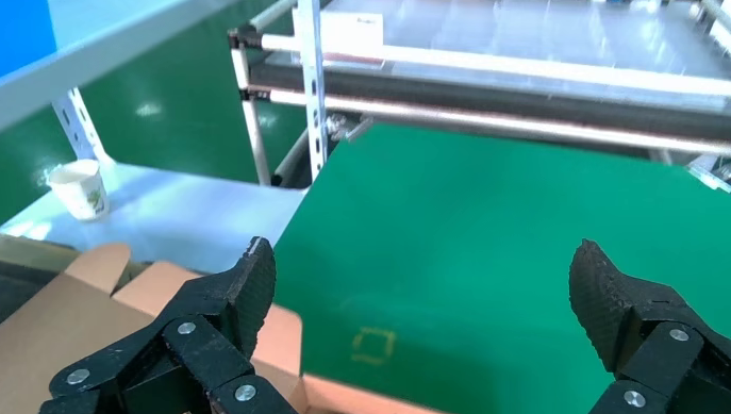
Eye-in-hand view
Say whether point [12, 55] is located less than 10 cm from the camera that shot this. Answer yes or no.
No
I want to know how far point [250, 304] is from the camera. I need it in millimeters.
That's 131 mm.
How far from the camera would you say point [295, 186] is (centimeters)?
It's 117.5 cm away.
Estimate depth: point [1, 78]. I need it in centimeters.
It's 24.4 cm away.
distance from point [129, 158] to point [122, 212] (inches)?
I'd say 58.1 in.
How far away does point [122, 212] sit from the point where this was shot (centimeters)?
About 76.7 cm from the camera.
